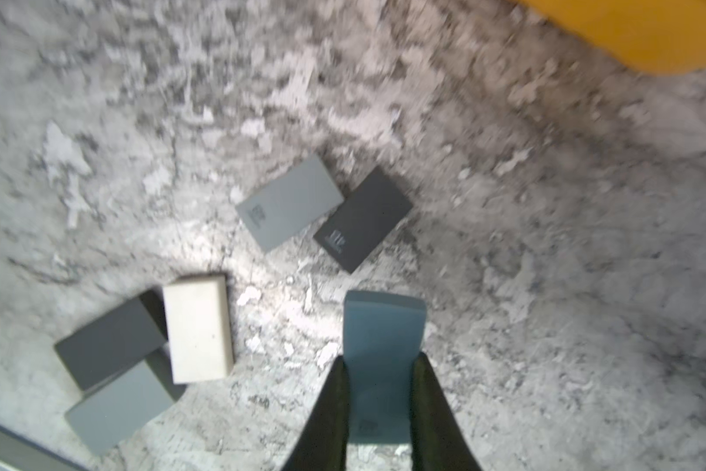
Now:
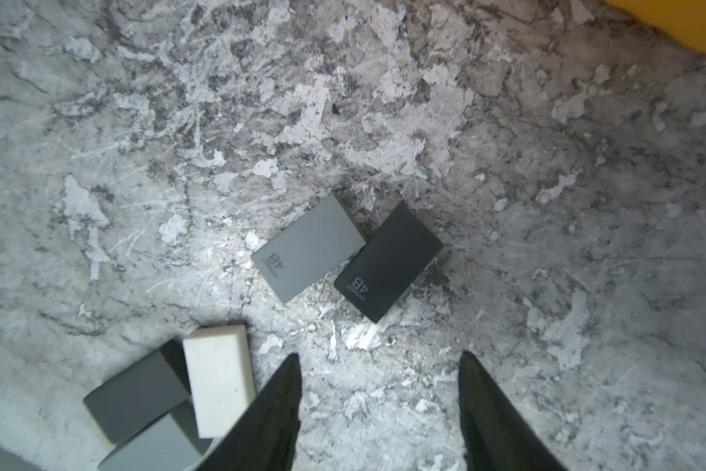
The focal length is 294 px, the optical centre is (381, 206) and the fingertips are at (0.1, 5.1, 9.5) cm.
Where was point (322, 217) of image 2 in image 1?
[305, 173]
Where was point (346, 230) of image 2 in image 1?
[326, 187]
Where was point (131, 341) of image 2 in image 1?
[107, 290]
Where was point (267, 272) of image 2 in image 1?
[250, 223]
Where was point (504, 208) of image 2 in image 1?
[467, 177]
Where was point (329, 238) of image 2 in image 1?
[310, 193]
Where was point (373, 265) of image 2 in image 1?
[349, 221]
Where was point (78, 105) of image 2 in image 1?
[66, 54]
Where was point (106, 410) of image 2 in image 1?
[77, 357]
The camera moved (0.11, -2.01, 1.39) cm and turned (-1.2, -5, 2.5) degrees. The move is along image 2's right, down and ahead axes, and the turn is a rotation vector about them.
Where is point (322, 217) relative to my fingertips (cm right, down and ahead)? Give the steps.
Same point in image 1: (305, 173)
Lens distortion: small
Without the rotation = (305, 173) rotated by (1.2, 5, -2.5) degrees = (330, 170)
Parallax in y = 170 - 217 = -47 px
Pixels from centre = 170 - 206 = -36 px
Depth = (focal length * move down - pixels from centre * move ahead) / parallax = (294 * (-2.01) - (-36) * 1.39) / (-47) = (-590.94 - (-50.04)) / (-47) = -540.9 / (-47) = 11.5 cm
Right of the camera = (x - centre x) * depth / focal length = (322 - 381) * 11.5 / 294 = -2.3 cm
Down from the camera = (y - centre y) * depth / focal length = (217 - 206) * 11.5 / 294 = 0.4 cm
From the fingertips = (right, down, depth) - fingertips = (-2.3, 0.4, 11.5) - (0.1, 5.1, 9.5) = (-2.4, -4.7, 2.0) cm
Between the fingers? no
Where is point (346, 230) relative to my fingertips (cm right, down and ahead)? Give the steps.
Same point in image 1: (326, 187)
Lens distortion: small
Without the rotation = (326, 187) rotated by (1.2, 5, -2.5) degrees = (351, 183)
Parallax in y = 183 - 230 = -47 px
Pixels from centre = 183 - 206 = -23 px
Depth = (focal length * move down - pixels from centre * move ahead) / parallax = (294 * (-2.01) - (-23) * 1.39) / (-47) = (-590.94 - (-31.97)) / (-47) = -558.97 / (-47) = 11.9 cm
Right of the camera = (x - centre x) * depth / focal length = (346 - 381) * 11.9 / 294 = -1.4 cm
Down from the camera = (y - centre y) * depth / focal length = (230 - 206) * 11.9 / 294 = 1.0 cm
From the fingertips = (right, down, depth) - fingertips = (-1.4, 1.0, 11.9) - (0.1, 5.1, 9.5) = (-1.5, -4.1, 2.4) cm
Between the fingers? no
